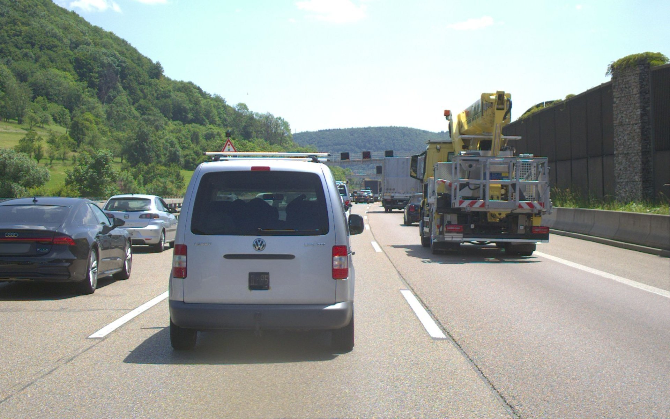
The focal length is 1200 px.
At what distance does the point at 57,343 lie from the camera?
12.0 meters

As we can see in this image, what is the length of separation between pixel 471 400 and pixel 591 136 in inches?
1722

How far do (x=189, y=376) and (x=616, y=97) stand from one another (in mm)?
38307

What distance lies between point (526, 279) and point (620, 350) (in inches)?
371

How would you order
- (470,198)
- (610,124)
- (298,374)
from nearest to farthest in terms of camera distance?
(298,374) → (470,198) → (610,124)

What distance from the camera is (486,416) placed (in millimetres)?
8096

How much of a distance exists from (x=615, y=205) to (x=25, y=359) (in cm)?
3475

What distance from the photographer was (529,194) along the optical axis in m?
25.9

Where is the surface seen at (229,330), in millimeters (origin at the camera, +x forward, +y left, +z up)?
(10327, 889, -1071)

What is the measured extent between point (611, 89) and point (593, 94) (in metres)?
3.85

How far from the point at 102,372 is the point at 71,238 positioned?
6.65m

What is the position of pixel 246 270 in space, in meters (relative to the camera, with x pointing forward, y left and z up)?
(10.38, 0.74, -0.56)

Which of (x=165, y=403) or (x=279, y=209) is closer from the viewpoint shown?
(x=165, y=403)

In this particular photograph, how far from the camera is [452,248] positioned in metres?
28.2

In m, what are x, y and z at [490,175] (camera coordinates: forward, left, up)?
(27.68, -3.65, 0.69)

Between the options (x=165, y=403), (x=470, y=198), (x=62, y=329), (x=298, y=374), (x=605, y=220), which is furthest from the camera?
(x=605, y=220)

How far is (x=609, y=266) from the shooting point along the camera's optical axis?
2460 centimetres

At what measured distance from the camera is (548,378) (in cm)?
976

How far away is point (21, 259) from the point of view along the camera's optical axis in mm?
16297

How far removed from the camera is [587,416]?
26.8ft

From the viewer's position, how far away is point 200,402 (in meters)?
8.57

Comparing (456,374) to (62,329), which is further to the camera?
(62,329)

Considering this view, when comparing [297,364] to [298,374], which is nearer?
[298,374]
